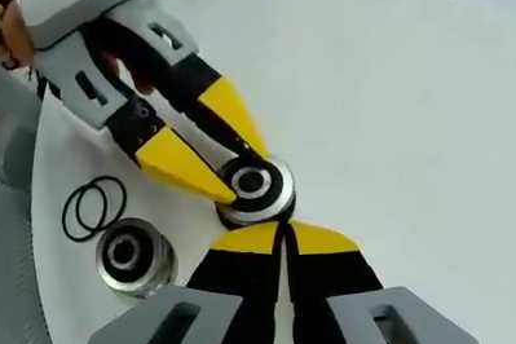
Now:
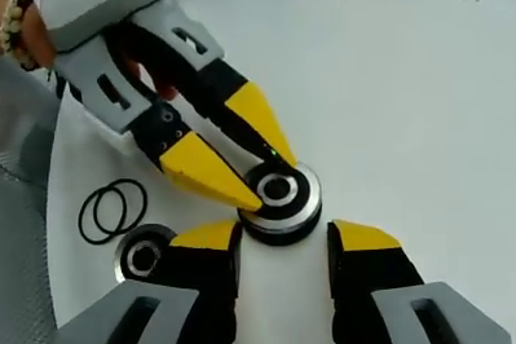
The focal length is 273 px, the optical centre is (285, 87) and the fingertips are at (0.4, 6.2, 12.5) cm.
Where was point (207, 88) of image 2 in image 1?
[182, 83]
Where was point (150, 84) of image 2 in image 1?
[127, 80]
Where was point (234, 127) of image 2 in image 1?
[208, 121]
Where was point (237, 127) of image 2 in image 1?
[211, 121]
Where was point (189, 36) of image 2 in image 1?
[165, 32]
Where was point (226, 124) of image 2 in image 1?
[201, 119]
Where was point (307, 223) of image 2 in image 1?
[280, 215]
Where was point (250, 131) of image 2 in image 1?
[223, 125]
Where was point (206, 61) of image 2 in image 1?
[181, 56]
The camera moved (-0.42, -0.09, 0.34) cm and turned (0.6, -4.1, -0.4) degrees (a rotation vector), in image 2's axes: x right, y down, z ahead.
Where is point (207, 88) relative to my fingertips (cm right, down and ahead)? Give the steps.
Same point in image 1: (182, 83)
Lens distortion: small
Without the rotation = (182, 83) rotated by (-0.6, 4.1, 0.4) degrees = (204, 85)
Parallax in x = 204 − 207 = -3 px, too small to triangulate
Estimated depth ≈ 13.4 cm
Right of the camera = (x − centre x) × depth ÷ focal length = (207 − 285) × 13.4 ÷ 273 = -3.8 cm
Down from the camera = (y − centre y) × depth ÷ focal length = (88 − 87) × 13.4 ÷ 273 = 0.0 cm
Offset = (right, down, depth) − fingertips = (-3.8, 0.0, 13.4) − (0.4, 6.2, 12.5) = (-4.2, -6.2, 0.9) cm
Between the fingers? no
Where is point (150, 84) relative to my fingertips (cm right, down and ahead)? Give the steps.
Same point in image 1: (127, 80)
Lens distortion: too large to triangulate
Estimated depth ≈ 25.0 cm
Right of the camera ≈ -13.4 cm
Down from the camera ≈ -0.3 cm
Offset = (right, down, depth) − fingertips = (-13.4, -0.3, 25.0) − (0.4, 6.2, 12.5) = (-13.8, -6.5, 12.5) cm
Between the fingers? no
